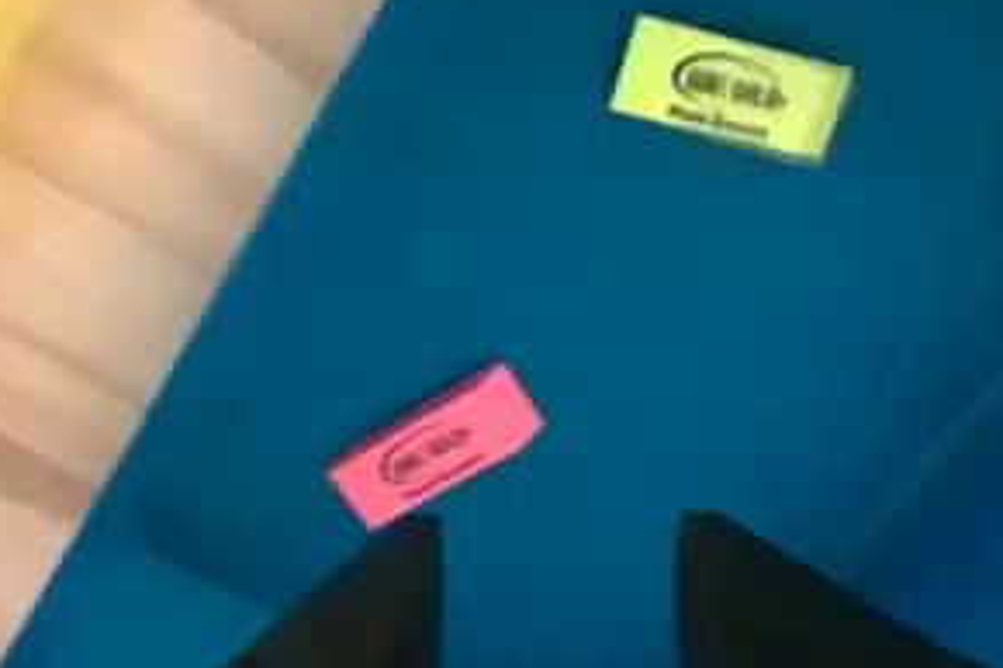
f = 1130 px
(1) If you pan a magnifier downward starting at the photo's top edge, which of the pink eraser seen at [437, 448] or the yellow-green eraser seen at [728, 88] does it pass over first?
Solution: The yellow-green eraser.
(2) In a copy of this image mirrored top-to-bottom, is the pink eraser seen at [437, 448] to the right or left of the yellow-green eraser seen at [728, 88]?
Solution: Left.
(3) From the camera's view, a person staring at the pink eraser seen at [437, 448] hears 'look at the yellow-green eraser seen at [728, 88]'. Which way do they turn, left or right?
Solution: Right.
